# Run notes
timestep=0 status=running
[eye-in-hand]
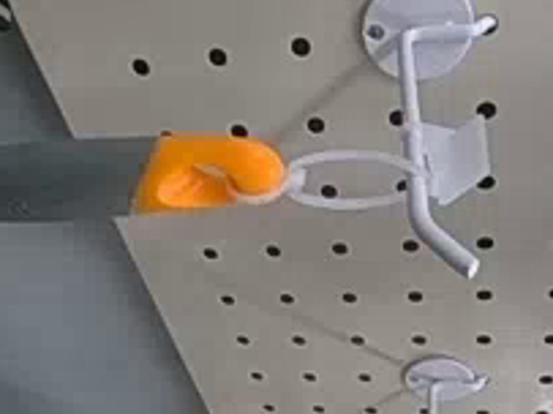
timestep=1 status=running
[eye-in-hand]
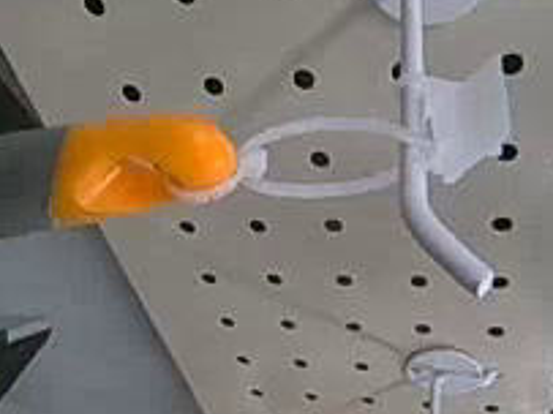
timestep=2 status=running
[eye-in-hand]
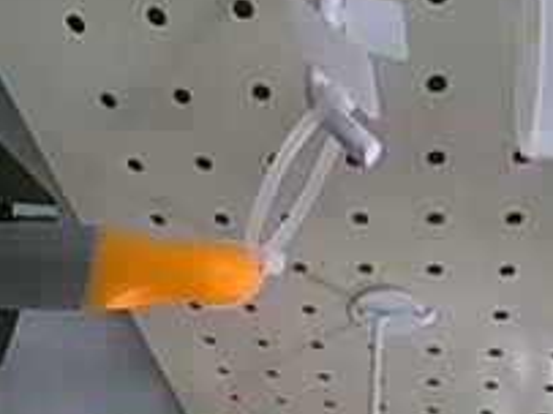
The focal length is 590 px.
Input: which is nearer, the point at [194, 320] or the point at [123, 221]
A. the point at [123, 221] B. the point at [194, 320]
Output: A
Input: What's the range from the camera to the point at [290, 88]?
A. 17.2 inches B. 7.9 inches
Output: B
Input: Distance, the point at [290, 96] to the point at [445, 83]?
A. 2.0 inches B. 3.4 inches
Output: A
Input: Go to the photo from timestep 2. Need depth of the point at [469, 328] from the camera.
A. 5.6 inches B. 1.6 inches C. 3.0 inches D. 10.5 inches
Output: D
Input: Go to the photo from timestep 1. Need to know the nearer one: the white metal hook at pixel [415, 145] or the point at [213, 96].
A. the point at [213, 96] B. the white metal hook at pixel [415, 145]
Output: B
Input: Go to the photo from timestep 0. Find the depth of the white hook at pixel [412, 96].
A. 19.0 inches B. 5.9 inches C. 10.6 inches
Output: B
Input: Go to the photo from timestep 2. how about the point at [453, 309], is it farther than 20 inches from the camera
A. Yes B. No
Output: B
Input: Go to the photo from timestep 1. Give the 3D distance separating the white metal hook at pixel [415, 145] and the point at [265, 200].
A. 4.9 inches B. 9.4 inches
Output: A
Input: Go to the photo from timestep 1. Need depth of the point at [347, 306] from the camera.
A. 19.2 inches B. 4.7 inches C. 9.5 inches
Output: C
